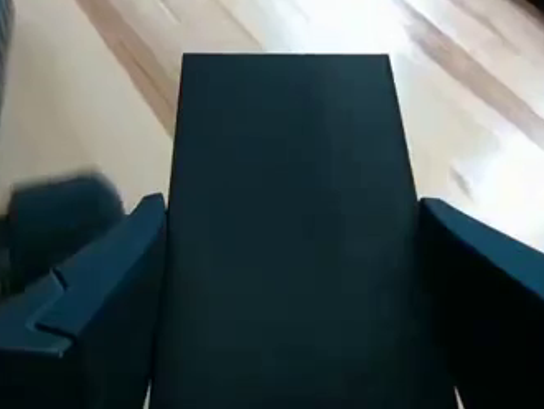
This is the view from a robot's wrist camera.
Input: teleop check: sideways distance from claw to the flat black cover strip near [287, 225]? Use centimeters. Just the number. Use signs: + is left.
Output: 0.6
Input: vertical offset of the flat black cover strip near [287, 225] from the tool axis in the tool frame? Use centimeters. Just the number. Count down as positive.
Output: -0.8
